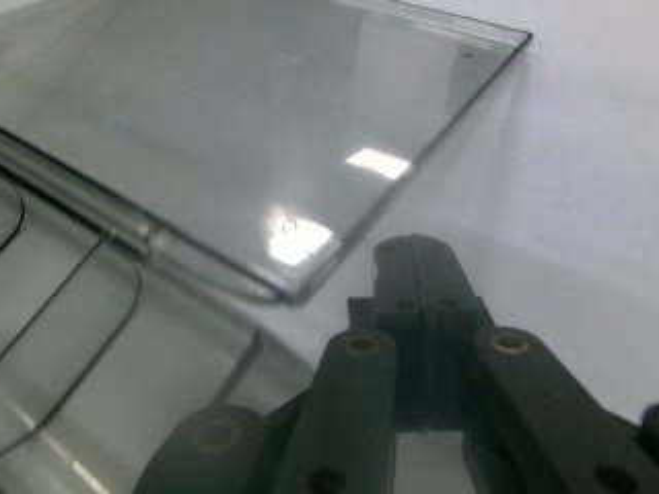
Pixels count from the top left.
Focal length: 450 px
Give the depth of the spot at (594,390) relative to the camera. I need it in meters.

Estimated at 0.096 meters.

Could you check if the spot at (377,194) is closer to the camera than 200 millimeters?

yes

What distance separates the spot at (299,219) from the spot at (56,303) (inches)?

That's roughly 3.0 inches.

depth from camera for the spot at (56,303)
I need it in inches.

Somewhere near 5.5 inches.

